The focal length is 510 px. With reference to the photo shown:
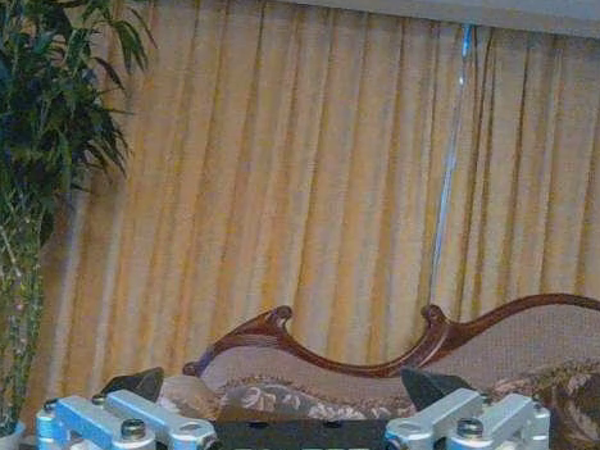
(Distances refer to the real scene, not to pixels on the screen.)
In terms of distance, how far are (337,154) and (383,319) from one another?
824mm

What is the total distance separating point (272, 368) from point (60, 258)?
1.26m

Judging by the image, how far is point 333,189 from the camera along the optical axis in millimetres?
2472

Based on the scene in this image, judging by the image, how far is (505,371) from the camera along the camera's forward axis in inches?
70.71

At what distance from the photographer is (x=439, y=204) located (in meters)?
2.48

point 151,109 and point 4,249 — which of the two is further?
point 151,109

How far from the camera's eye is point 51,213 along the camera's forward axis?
1.84 metres

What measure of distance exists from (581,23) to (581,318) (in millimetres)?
1370

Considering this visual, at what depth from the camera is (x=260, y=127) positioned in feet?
8.15

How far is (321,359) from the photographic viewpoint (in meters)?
1.88

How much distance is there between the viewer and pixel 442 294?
2436mm

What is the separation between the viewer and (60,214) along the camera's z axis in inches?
91.61

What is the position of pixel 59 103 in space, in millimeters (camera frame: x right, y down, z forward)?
(-852, -433, 1749)

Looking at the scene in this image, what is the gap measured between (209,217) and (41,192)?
0.84m

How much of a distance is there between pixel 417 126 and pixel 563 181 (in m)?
0.76

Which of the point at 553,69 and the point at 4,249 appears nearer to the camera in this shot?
the point at 4,249

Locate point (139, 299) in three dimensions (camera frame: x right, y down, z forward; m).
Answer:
(-0.778, 0.359, 2.367)

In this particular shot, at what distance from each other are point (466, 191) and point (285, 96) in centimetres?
98.5

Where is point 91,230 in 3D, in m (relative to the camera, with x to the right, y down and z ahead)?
(-1.012, 0.024, 2.378)

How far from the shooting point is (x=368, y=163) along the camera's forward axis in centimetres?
249.5

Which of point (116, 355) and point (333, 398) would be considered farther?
point (116, 355)
